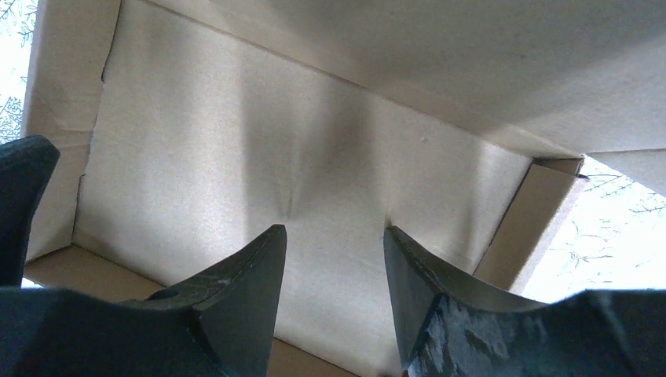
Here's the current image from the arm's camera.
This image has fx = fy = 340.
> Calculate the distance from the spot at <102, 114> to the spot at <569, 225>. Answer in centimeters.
About 21.9 centimeters, straight-line.
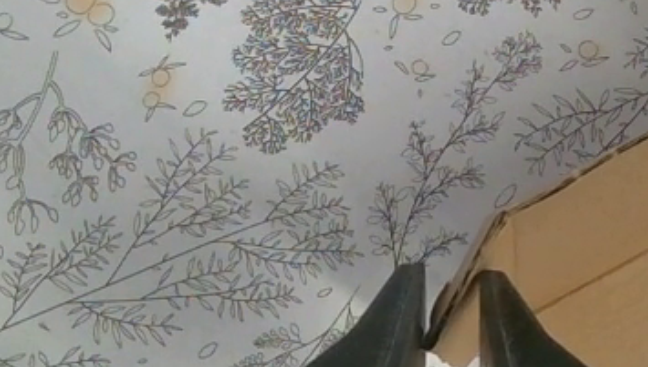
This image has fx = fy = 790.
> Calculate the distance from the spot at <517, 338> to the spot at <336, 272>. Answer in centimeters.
About 19.5 centimeters, straight-line.
